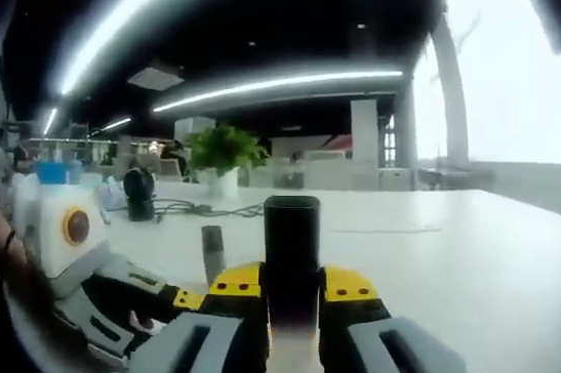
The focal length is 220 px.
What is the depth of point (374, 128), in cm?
501.0
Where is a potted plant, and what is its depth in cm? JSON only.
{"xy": [224, 149], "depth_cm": 80.4}
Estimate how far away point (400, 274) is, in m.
0.247
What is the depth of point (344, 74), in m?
3.794
